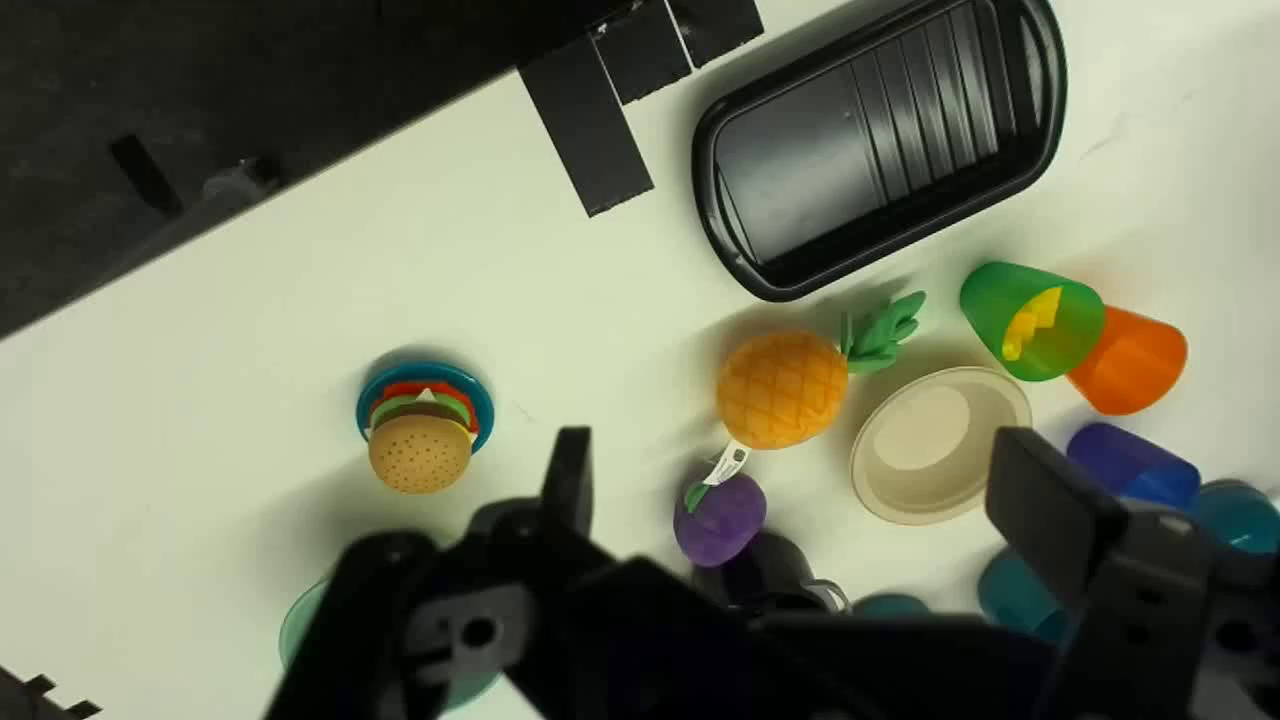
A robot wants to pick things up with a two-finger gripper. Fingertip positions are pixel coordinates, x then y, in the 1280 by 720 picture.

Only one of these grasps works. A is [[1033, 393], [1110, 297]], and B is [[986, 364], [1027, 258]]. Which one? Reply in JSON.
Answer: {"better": "B", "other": "slips"}

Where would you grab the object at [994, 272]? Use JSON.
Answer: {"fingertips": [[981, 359], [1066, 264]]}

